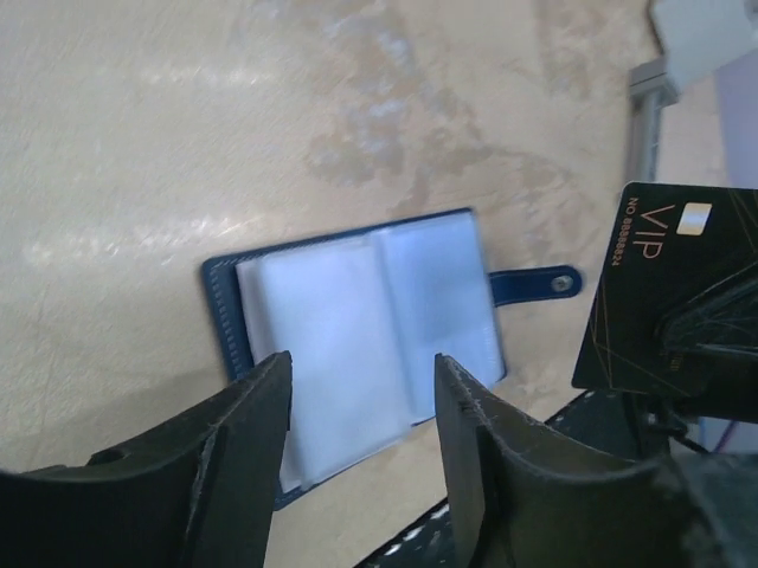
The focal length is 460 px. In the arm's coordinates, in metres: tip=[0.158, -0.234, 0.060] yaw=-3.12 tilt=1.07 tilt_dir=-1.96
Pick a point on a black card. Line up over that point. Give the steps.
Black card: at (669, 326)
Spot straight below the gripper: (300, 357)
Error right in the picture ≈ 0.098 m
Error up in the picture ≈ 0.013 m
Picture right, in the arm's axes = (cos(yaw), sin(yaw)) = (cos(-3.12), sin(-3.12)) = (-1.000, -0.022)
Picture up, in the arm's axes = (-sin(yaw), cos(yaw)) = (0.022, -1.000)
Move = error right · picture right + error up · picture up = 0.098 · (-1.000, -0.022) + 0.013 · (0.022, -1.000) = (-0.098, -0.015) m
Target = tip + move = (0.158, -0.234) + (-0.098, -0.015) = (0.060, -0.249) m
Distance to move = √((-0.098)² + (-0.015)²) = 0.099 m
Lined up already (within 0.02 m)? 0.099 ≥ 0.02, so no
